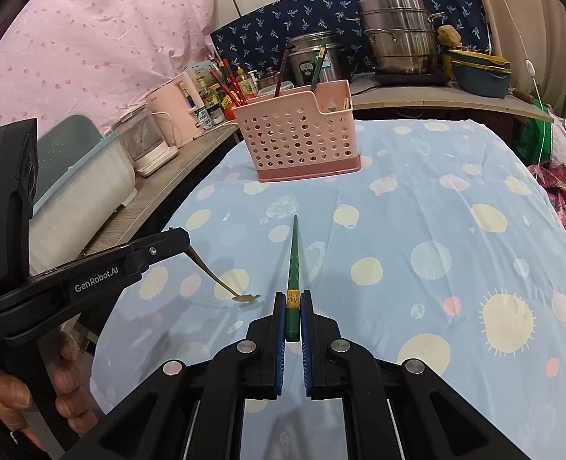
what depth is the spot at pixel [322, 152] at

369 mm

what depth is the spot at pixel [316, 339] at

78 mm

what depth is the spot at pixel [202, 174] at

614 mm

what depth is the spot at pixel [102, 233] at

461 mm

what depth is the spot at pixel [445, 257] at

208 mm

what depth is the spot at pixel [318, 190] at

361 mm

